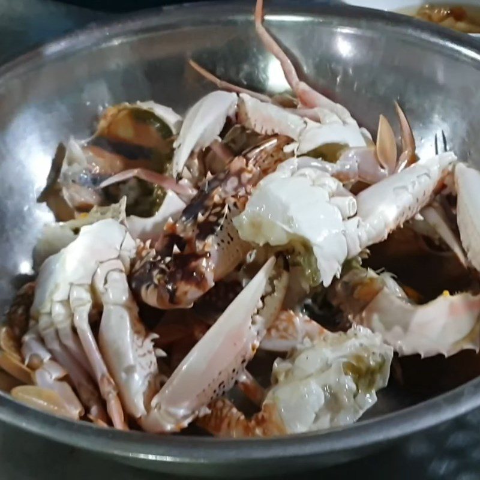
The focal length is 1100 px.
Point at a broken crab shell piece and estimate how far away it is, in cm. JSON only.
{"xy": [312, 387], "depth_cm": 48.0}
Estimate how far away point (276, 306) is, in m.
0.515
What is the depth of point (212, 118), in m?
0.609
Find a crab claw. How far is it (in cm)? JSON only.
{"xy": [219, 353], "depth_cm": 48.4}
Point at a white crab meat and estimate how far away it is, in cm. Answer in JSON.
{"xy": [120, 319], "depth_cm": 51.8}
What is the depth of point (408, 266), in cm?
58.1
